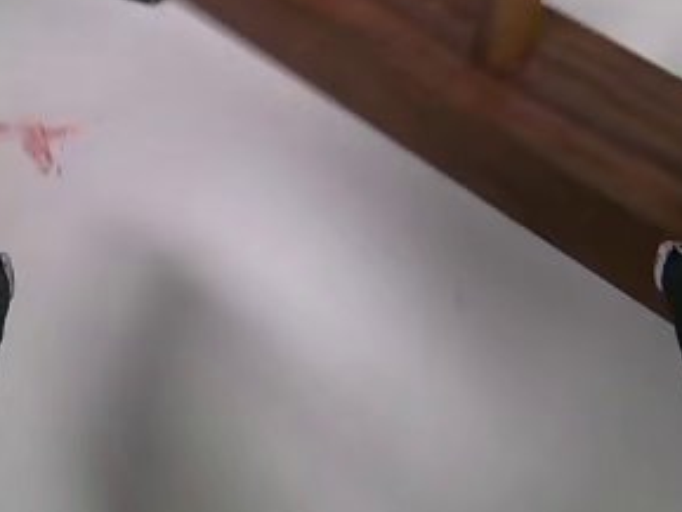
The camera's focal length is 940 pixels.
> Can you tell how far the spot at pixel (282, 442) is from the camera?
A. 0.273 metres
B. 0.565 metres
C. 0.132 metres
C
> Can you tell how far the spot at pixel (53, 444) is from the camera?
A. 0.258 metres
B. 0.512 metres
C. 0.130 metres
C
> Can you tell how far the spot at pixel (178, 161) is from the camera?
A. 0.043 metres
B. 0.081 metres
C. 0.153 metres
C
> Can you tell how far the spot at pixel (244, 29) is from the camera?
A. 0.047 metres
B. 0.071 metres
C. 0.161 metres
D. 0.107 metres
C
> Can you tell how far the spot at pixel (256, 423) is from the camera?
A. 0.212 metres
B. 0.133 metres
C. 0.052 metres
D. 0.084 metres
B
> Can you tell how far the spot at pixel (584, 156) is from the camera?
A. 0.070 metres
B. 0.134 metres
B
